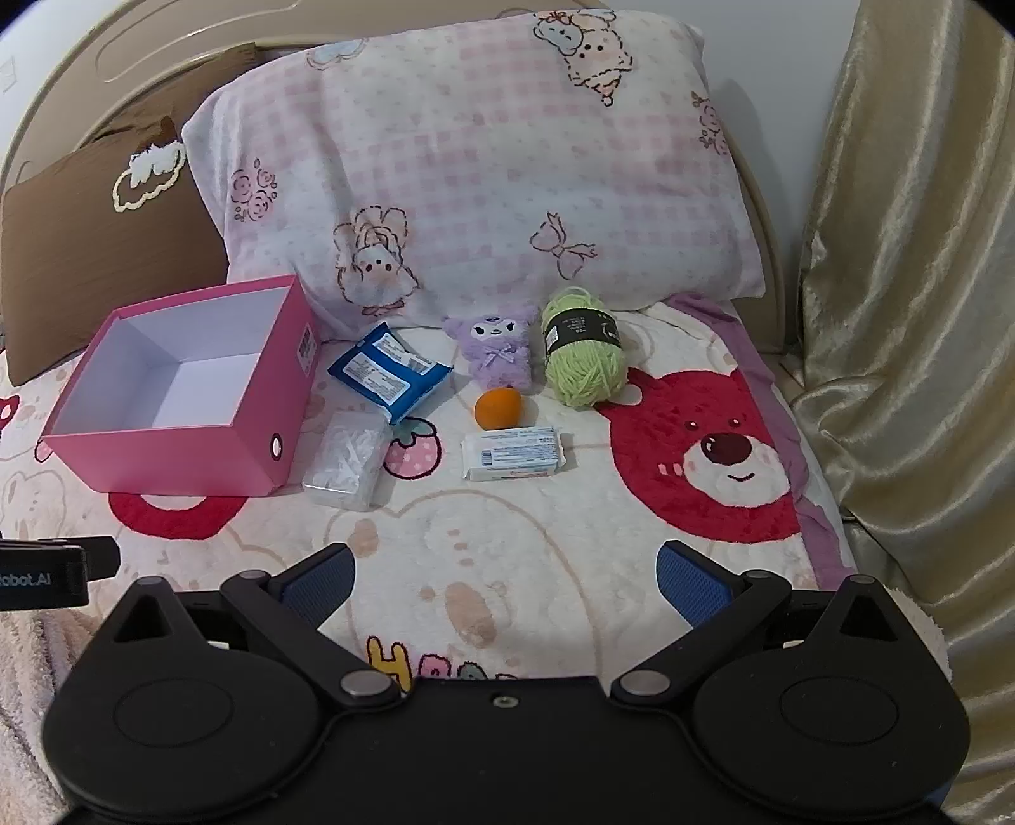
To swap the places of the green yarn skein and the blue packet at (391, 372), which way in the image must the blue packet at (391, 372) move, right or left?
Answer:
Right.
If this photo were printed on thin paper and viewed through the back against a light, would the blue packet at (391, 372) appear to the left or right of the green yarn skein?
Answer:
Right.
